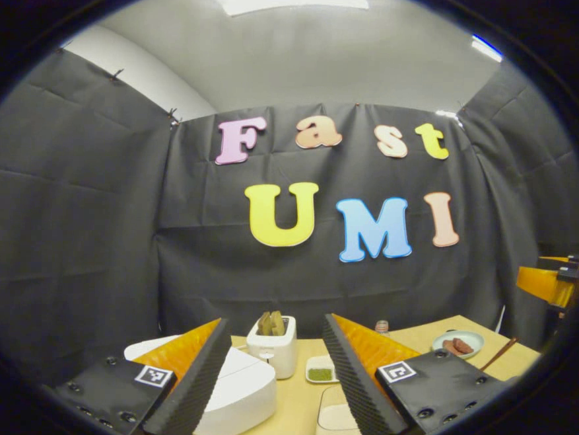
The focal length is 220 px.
The scene depth at the surface at (x=296, y=209) is 94.5 cm.
From where the picture was taken, the surface at (x=307, y=168) is about 98.6 cm away.
Of the surface at (x=257, y=96) and the surface at (x=355, y=246), the one sitting further away is the surface at (x=257, y=96).
